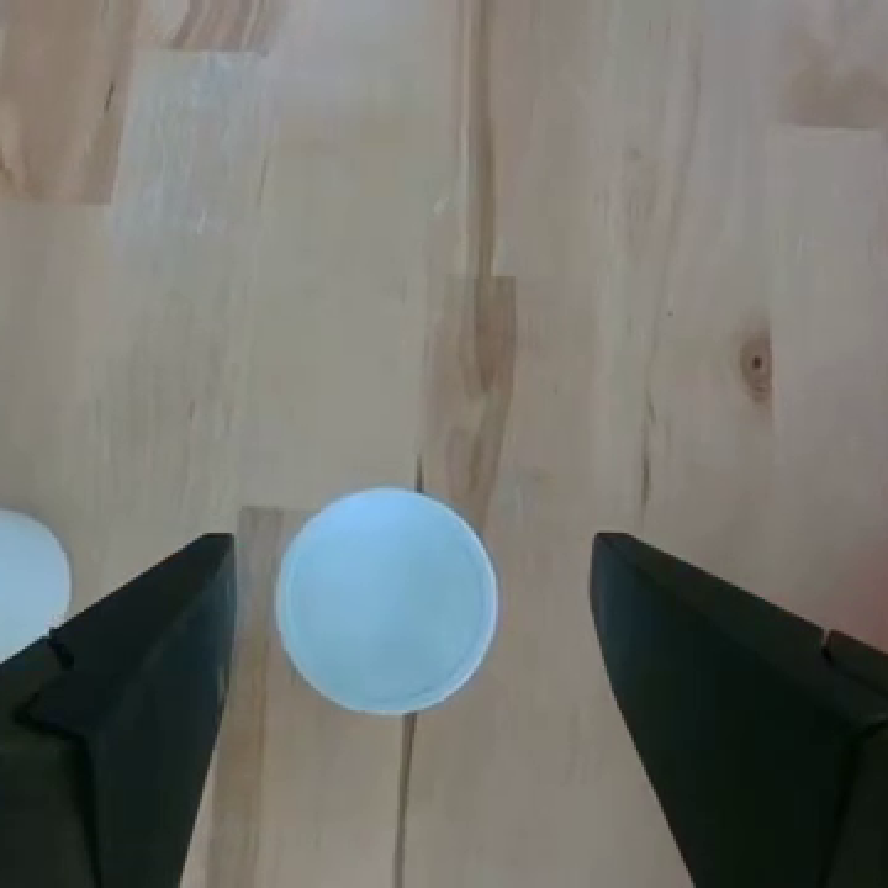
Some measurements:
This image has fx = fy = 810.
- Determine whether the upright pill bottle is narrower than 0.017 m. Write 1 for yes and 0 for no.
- 0
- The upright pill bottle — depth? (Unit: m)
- 0.127 m
